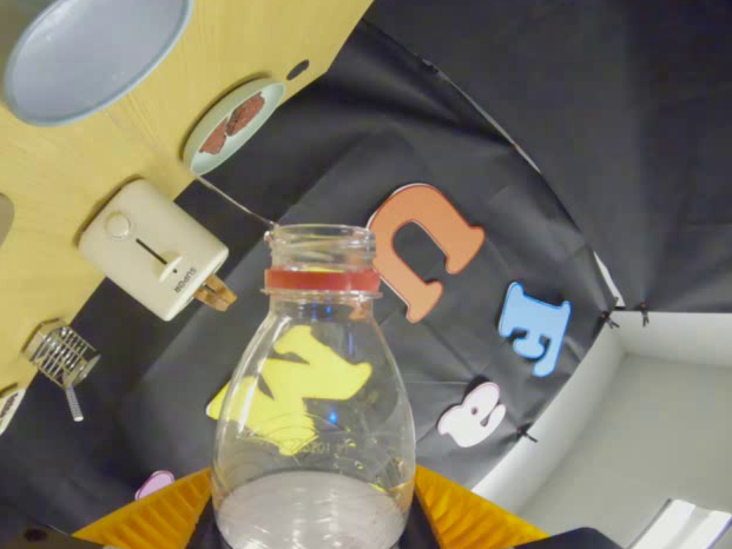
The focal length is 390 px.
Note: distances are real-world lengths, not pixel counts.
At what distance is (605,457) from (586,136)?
1.658 m

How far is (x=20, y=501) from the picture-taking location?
52.4 cm

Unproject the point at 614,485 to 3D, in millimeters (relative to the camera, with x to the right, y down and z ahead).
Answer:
(1241, 1067, 1268)

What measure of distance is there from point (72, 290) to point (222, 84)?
39.9cm

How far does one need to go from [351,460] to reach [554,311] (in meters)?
1.285

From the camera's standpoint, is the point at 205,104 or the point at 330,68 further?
the point at 330,68

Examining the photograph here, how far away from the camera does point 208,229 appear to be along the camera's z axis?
27.87 inches

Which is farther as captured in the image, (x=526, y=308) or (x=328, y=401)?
(x=526, y=308)

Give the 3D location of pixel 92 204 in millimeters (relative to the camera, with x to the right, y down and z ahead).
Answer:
(-272, -91, 316)

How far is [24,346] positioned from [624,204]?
142.7cm

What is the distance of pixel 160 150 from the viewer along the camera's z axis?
37.2 cm

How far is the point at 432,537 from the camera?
78 mm

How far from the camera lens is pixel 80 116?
0.317ft

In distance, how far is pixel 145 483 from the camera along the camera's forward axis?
0.692m

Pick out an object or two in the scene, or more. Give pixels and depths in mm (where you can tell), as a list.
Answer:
- cup (65, 33)
- bottle (314, 440): 87 mm

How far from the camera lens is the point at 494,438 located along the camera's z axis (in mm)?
1175

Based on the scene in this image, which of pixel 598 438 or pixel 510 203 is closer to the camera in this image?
pixel 510 203

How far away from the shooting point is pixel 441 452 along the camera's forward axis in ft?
3.543
